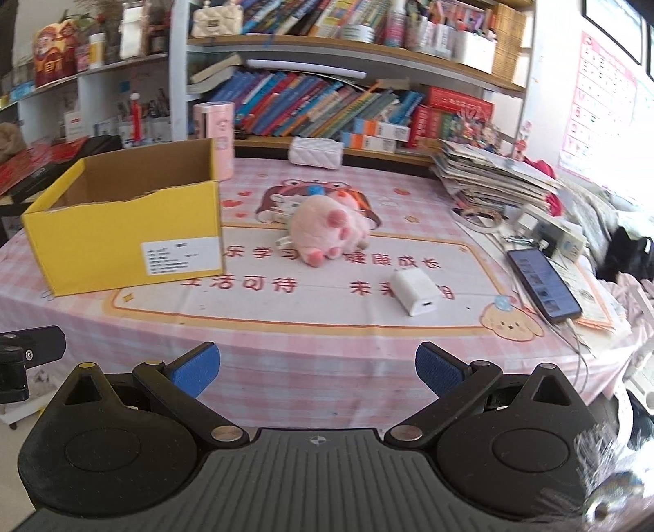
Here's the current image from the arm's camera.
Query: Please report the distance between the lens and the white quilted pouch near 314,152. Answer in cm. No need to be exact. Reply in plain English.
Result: 67 cm from the camera.
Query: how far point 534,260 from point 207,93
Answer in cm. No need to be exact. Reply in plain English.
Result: About 89 cm, straight-line.
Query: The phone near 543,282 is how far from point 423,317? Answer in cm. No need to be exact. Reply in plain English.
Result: Around 24 cm.
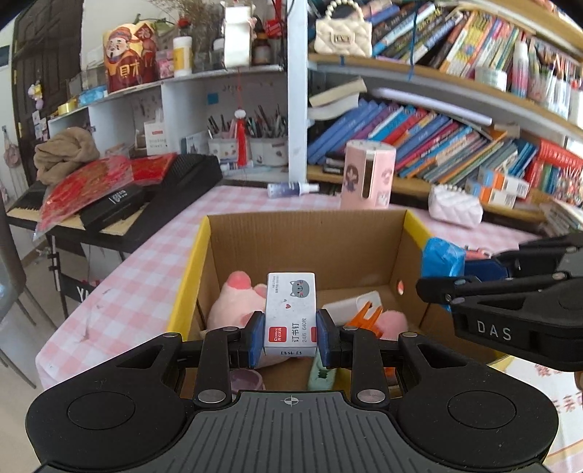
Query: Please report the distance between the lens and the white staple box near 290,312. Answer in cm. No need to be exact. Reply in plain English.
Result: 15 cm from the camera.
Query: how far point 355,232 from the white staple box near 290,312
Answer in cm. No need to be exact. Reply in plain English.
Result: About 19 cm, straight-line.
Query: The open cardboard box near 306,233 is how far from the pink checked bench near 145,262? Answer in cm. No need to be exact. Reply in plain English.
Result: Around 28 cm.
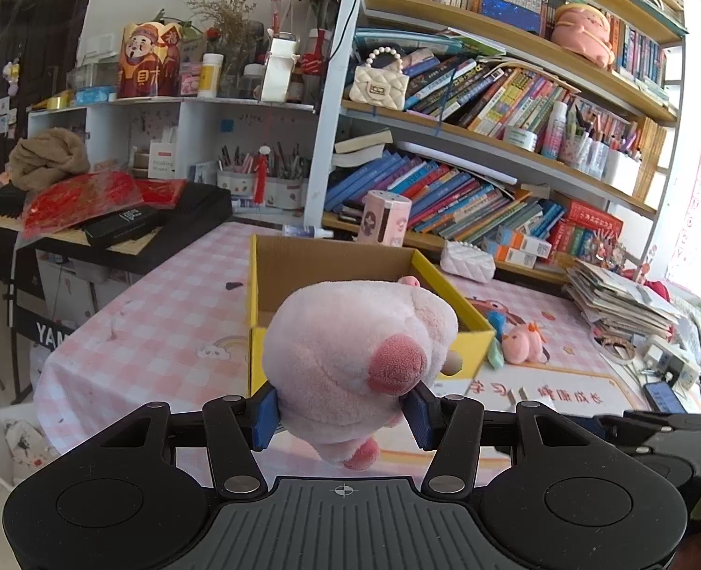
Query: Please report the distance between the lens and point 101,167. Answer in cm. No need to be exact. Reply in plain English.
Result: 92 cm from the camera.
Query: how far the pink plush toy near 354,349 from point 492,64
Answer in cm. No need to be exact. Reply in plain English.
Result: About 87 cm, straight-line.
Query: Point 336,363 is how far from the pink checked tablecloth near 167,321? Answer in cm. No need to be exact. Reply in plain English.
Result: Around 40 cm.
